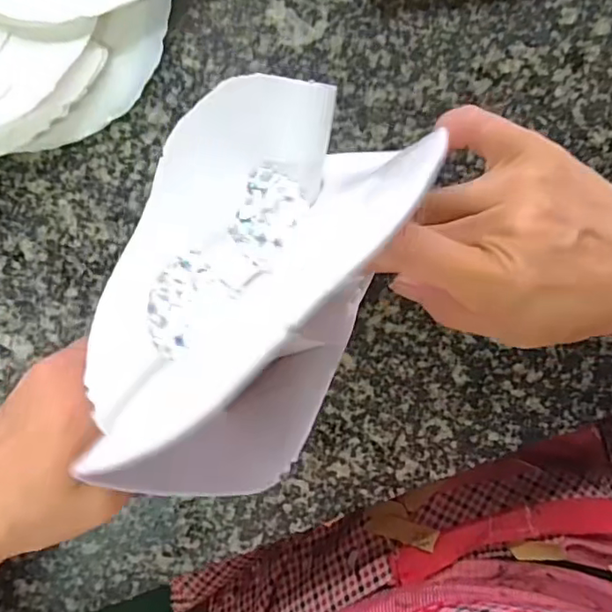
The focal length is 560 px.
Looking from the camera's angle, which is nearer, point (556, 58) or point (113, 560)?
point (556, 58)

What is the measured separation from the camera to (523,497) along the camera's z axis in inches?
13.00

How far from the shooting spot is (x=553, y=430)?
0.835ft

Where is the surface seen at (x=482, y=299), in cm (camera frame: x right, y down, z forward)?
(6.2, -0.3, 19.0)

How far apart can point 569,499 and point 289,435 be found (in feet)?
0.711

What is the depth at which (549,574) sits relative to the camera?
1.031 feet

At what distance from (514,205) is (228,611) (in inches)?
12.53

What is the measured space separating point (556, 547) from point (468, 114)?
265mm

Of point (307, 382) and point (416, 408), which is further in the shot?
point (416, 408)

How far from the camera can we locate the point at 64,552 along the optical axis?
272 millimetres

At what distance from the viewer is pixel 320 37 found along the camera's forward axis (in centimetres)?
23.5

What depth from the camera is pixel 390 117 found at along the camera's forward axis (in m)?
0.238

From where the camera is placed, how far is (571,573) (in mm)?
318

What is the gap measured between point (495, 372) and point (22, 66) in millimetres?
240

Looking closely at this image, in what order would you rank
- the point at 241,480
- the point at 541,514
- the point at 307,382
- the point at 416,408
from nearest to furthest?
the point at 241,480 → the point at 307,382 → the point at 416,408 → the point at 541,514

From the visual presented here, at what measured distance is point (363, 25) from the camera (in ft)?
0.764

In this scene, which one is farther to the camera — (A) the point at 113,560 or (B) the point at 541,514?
(B) the point at 541,514

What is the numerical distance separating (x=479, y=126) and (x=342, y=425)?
0.143 m

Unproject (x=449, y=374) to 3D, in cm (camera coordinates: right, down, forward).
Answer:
(6.7, 3.1, 25.3)

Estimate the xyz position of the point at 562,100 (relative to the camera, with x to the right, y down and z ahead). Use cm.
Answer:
(11.4, -9.1, 23.4)

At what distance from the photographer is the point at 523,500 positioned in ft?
1.078

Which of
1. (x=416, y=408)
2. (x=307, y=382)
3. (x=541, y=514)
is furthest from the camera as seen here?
(x=541, y=514)

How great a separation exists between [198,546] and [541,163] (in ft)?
0.734
